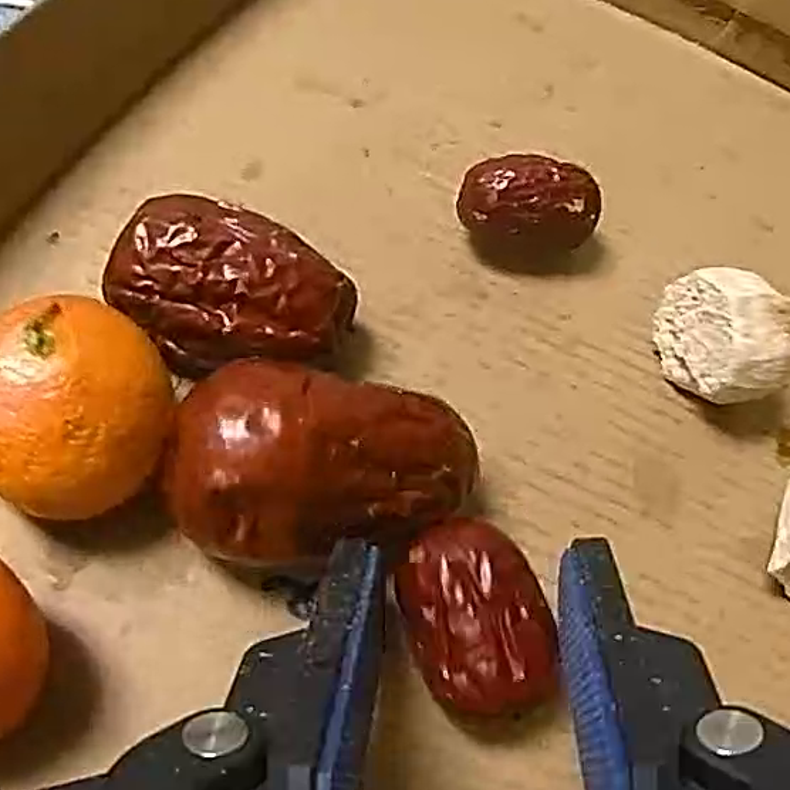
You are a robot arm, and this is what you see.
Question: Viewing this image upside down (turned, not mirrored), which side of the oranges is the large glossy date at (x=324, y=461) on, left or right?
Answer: Left

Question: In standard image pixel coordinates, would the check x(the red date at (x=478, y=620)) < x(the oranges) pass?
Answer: No

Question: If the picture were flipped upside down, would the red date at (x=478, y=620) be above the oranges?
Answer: Yes

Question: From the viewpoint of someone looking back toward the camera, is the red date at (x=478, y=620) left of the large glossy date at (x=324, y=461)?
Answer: Yes

